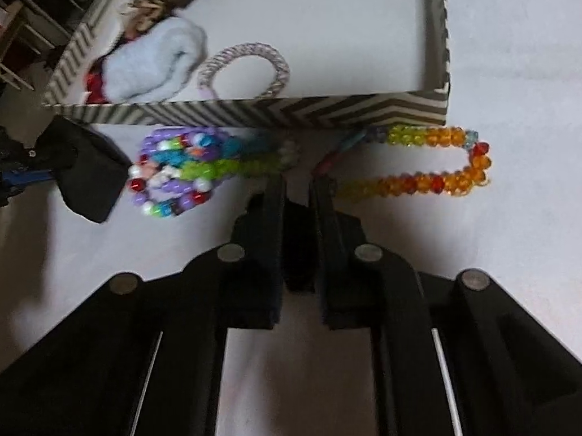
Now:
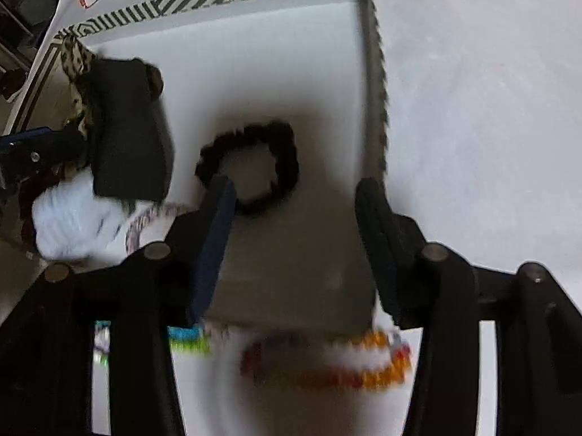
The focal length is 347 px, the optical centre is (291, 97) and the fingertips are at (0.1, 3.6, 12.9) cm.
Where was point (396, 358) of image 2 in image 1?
[474, 156]
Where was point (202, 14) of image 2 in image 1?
out of view
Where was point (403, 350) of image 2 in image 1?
[480, 146]
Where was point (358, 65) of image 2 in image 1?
out of view
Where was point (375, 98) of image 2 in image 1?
out of view
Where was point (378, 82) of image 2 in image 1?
out of view
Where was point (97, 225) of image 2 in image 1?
[170, 63]
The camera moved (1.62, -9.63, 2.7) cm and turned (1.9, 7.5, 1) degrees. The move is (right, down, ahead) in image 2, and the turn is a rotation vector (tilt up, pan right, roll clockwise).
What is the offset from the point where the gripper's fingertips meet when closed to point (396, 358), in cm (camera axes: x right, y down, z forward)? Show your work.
Match in image 1: (474, 156)
Lens distortion: too large to triangulate
Depth ~ 12.9 cm
Right of the camera ~ 5.2 cm
Down from the camera ~ 12.9 cm
Offset = (right, down, depth) - fingertips = (5.2, 12.9, 12.9) - (0.1, 3.6, 12.9) = (5.1, 9.3, 0.0) cm
Between the fingers? no
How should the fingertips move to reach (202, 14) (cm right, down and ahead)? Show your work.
Match in image 1: out of view, so can't triangulate
Depth ~ 28.3 cm
Right of the camera ~ -7.6 cm
Down from the camera ~ -7.0 cm
Offset = (right, down, depth) - fingertips = (-7.6, -7.0, 28.3) - (0.1, 3.6, 12.9) = (-7.7, -10.6, 15.4) cm
Between the fingers? no
